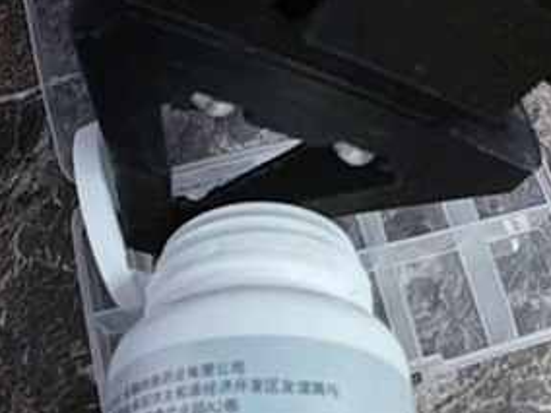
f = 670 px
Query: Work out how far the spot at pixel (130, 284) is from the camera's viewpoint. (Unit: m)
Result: 0.126
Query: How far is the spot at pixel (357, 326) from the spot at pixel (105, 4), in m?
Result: 0.054
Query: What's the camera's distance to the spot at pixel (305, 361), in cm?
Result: 8.3
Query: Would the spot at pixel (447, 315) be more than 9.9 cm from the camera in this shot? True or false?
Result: True.
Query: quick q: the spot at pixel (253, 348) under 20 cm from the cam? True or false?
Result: True.
